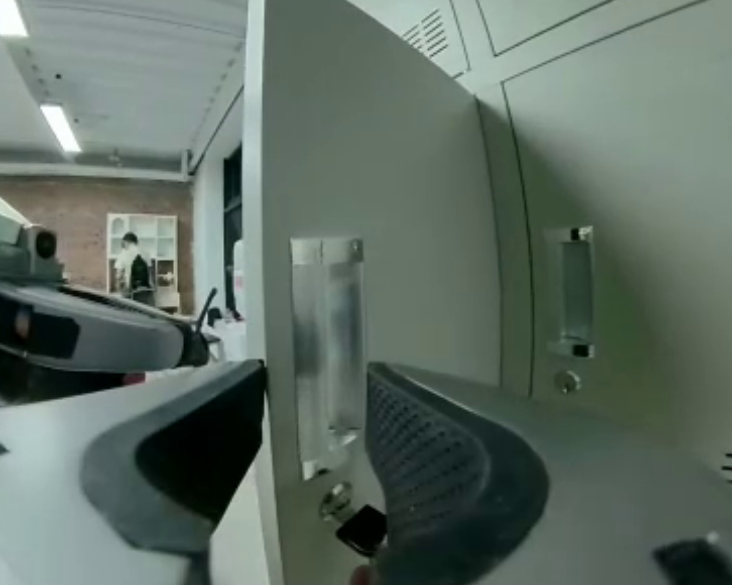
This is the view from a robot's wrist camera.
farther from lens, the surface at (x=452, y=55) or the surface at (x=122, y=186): The surface at (x=122, y=186).
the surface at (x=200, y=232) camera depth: 3.7 m.
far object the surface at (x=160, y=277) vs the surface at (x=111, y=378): The surface at (x=160, y=277).
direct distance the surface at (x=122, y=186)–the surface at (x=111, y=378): 5.0 m.
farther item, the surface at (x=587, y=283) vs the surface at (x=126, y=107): The surface at (x=126, y=107).
